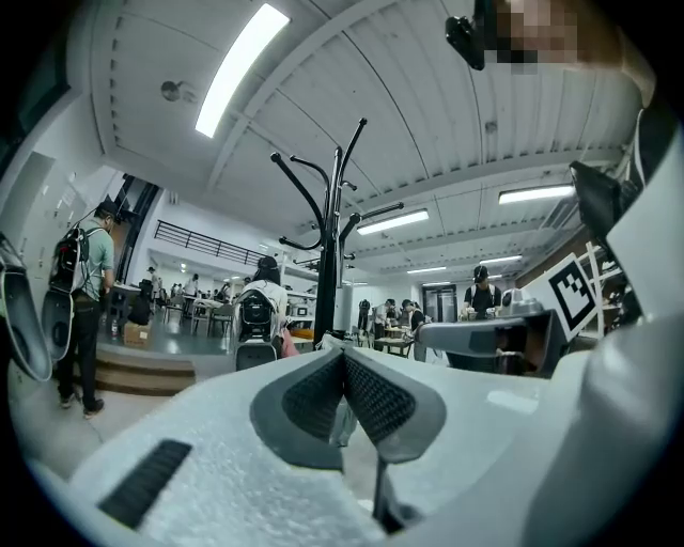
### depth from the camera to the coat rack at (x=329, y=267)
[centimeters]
37 centimeters.

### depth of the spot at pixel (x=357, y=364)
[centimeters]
8 centimeters.

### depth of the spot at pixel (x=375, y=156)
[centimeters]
160 centimeters.

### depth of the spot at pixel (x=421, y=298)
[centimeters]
430 centimeters.

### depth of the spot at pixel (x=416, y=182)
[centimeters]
190 centimeters.

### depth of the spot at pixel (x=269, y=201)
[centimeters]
247 centimeters.

